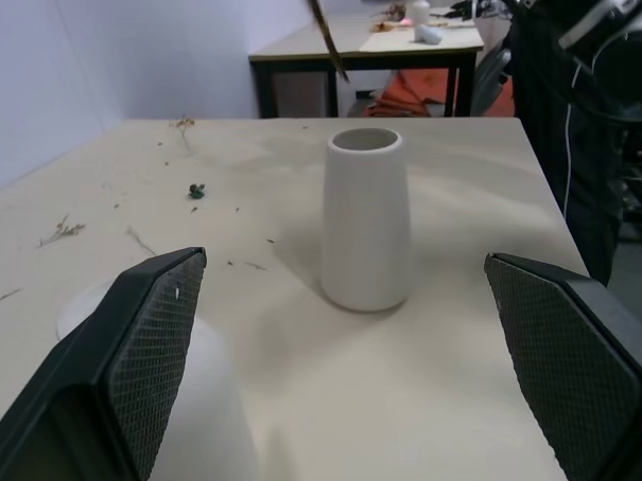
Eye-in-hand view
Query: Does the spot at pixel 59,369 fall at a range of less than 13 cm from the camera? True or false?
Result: true
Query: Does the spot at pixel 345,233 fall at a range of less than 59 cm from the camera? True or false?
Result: true
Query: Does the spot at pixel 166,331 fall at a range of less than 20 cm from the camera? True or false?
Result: true
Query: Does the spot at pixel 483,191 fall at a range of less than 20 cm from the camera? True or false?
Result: false
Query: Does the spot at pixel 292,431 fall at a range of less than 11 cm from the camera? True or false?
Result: false
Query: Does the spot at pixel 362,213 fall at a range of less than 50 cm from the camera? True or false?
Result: true
